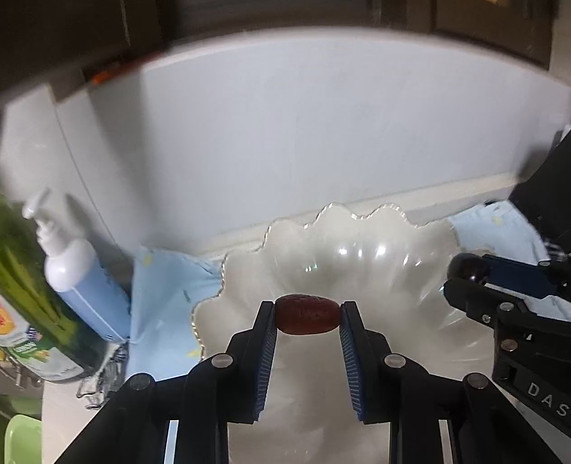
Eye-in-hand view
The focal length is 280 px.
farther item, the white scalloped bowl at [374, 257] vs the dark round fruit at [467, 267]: white scalloped bowl
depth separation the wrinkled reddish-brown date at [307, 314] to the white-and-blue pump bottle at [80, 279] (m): 0.084
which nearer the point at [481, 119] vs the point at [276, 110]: point at [276, 110]
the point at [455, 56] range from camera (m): 0.217
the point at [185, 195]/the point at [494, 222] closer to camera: point at [185, 195]
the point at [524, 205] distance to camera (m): 0.331
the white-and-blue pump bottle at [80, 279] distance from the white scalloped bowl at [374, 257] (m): 0.297
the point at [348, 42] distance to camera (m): 0.198
